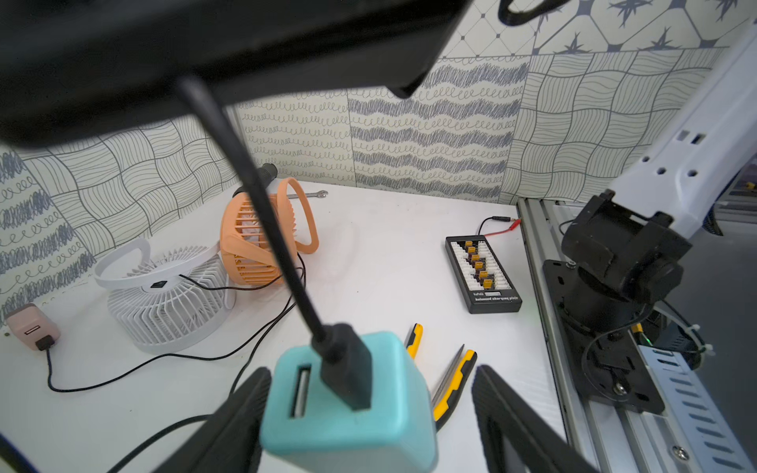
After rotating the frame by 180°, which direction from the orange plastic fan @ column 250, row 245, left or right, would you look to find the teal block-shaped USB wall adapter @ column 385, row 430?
Left
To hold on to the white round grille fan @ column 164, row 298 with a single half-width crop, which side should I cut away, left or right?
Right
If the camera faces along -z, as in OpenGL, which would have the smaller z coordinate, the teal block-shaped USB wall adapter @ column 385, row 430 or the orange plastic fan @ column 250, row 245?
The orange plastic fan
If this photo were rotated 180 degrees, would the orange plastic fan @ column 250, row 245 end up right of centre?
Yes
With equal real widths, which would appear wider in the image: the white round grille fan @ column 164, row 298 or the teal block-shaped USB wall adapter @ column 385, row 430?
The teal block-shaped USB wall adapter
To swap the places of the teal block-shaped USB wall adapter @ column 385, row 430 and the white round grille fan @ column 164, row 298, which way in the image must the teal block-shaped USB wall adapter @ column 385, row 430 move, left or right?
Left
